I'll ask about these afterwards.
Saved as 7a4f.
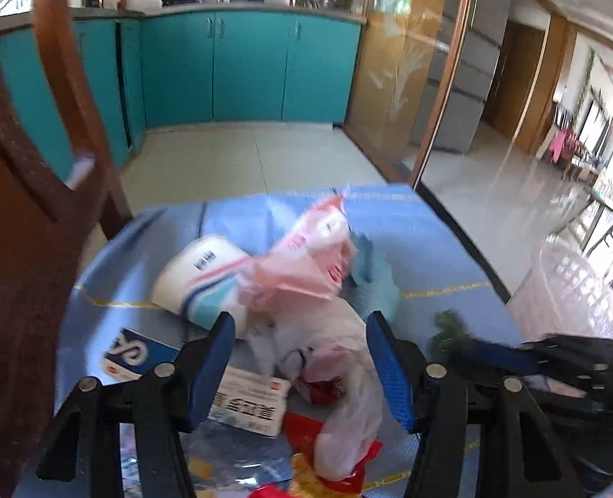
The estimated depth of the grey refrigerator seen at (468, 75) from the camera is 139 centimeters.
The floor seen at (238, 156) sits 129 centimeters from the camera.
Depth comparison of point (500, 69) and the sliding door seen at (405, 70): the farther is point (500, 69).
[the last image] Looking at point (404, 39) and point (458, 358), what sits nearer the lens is point (458, 358).
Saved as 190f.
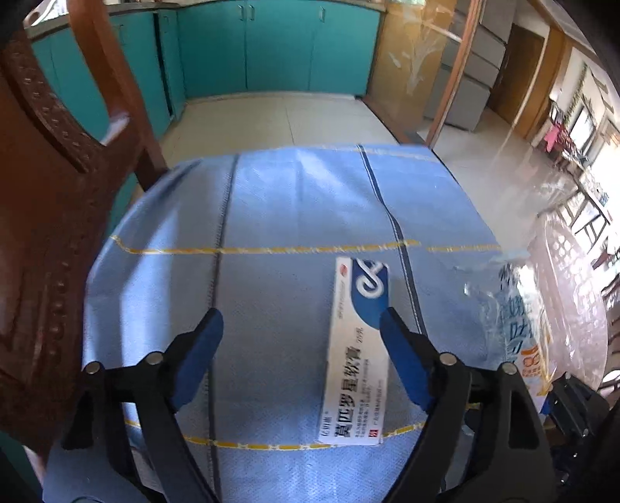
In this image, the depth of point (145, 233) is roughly 19 centimeters.
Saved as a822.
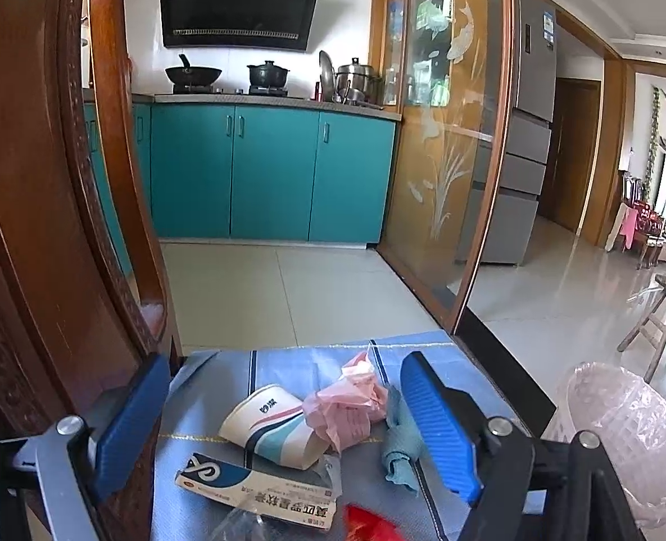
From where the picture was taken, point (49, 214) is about 13 centimeters away.
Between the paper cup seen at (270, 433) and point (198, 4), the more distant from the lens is point (198, 4).
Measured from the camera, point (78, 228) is 17 centimeters away.
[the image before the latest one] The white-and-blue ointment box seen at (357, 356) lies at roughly 14 centimeters from the camera.
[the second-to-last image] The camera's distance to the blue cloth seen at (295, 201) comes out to 22 centimeters.
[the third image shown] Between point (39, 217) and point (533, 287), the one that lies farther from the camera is point (533, 287).
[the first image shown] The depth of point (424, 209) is 36 centimeters.
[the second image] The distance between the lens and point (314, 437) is 12 centimeters.
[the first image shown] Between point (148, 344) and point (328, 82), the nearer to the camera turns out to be point (148, 344).
